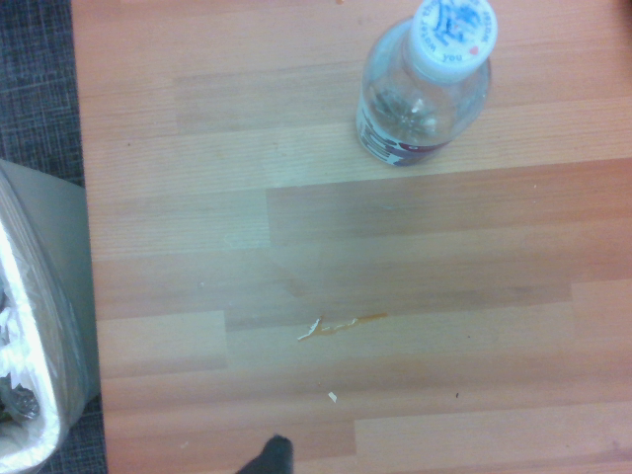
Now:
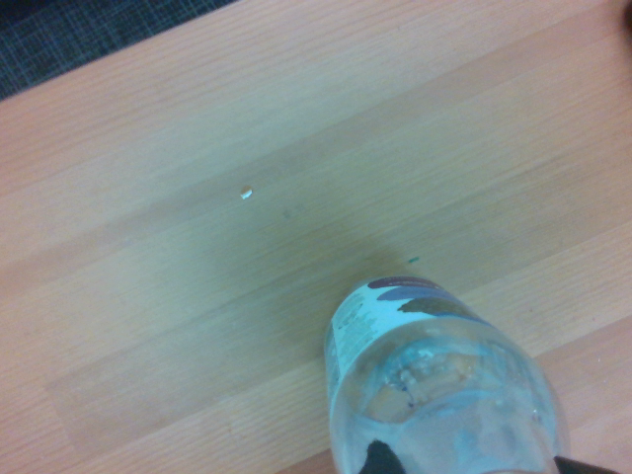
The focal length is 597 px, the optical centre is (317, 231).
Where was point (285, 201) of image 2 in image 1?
[361, 13]
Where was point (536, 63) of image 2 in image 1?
out of view
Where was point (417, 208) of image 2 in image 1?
hidden
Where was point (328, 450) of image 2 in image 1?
[334, 184]
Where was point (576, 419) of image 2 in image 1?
[507, 222]
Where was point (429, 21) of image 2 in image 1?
out of view
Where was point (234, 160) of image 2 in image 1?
out of view
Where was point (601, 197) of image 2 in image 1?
[570, 78]
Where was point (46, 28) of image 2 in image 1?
out of view
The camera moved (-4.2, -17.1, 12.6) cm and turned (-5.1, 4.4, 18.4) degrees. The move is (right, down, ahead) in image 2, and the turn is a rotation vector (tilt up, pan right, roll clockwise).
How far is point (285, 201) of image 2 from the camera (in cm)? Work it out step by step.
Match in image 1: (361, 13)
Lens distortion: small
Without the rotation = (361, 13) rotated by (5.1, -4.4, -18.4) degrees = (234, -44)
Disparity in y = -44 - 201 = -245 px
Pixels from centre = -44 - 231 = -275 px
Depth = (focal length · move down - pixels from centre · move ahead) / disparity = (597 · (-17.1) - (-275) · 12.6) / (-245) = (-10208.7 - (-3465)) / (-245) = -6743.7 / (-245) = 27.5 cm
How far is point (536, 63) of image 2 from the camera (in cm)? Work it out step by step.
Match in image 1: out of view, so can't triangulate
Depth ≈ 28.4 cm
